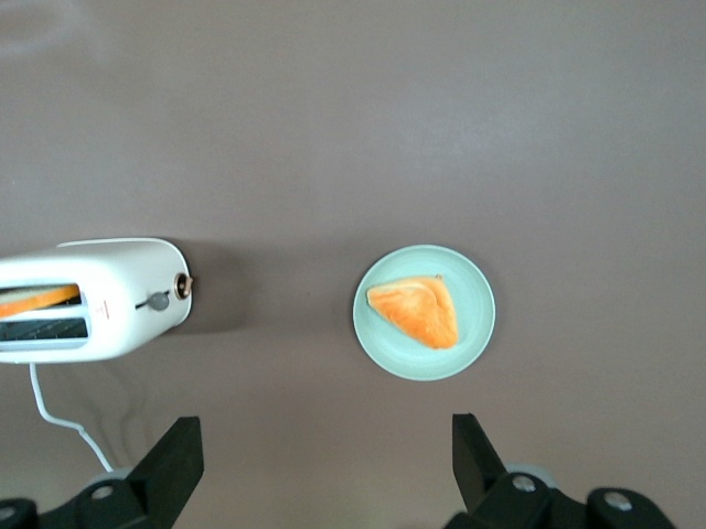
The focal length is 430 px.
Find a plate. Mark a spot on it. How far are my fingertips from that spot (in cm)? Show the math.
Where the fingertips would meet: at (331, 411), depth ≈ 15.5 cm
Plate: at (398, 353), depth ≈ 62.3 cm
Ahead = object depth − fingertip depth = 62.3 − 15.5 = 46.8 cm
Right of the fingertips ≈ 7.0 cm
Down from the fingertips ≈ 7.5 cm
Total distance = √(ahead² + right² + down²) = √(46.8² + 7.0² + 7.5²) = 47.9 cm
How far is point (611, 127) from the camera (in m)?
0.556
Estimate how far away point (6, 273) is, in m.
0.492
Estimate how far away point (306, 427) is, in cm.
67.2
